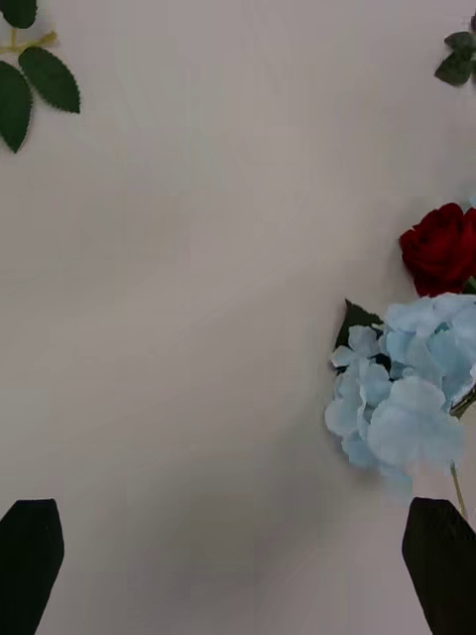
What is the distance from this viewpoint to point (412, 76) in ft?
1.49

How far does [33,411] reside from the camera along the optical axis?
23.6 centimetres

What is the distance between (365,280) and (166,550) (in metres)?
0.28

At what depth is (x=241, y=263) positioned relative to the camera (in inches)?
12.42

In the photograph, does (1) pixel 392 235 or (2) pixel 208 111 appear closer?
(2) pixel 208 111

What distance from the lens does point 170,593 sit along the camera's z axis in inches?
10.08

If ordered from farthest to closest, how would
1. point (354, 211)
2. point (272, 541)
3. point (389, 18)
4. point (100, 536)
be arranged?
point (389, 18) > point (354, 211) > point (272, 541) > point (100, 536)

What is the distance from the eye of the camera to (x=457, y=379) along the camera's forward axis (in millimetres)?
251

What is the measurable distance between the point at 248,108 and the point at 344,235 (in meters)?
0.14

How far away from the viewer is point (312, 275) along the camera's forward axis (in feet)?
1.14

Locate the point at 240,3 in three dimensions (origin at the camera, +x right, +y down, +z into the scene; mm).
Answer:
(4, -290, 355)

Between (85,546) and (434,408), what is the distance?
0.24 meters

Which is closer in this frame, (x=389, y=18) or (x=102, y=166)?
(x=102, y=166)

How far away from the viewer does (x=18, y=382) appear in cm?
23.5

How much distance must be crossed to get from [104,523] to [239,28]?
16.42 inches

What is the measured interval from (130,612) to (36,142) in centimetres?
31.3

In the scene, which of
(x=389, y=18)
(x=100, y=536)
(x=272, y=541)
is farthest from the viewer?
(x=389, y=18)

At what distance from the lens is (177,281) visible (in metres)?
0.29

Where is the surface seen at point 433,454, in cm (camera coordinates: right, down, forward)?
(12.7, 8.8, 24.8)

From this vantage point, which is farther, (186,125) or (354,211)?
(354,211)

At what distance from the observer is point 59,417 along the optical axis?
0.24 metres

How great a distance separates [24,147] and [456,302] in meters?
0.32

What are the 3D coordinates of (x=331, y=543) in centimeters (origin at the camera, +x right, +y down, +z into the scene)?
(7.9, 18.5, 31.6)
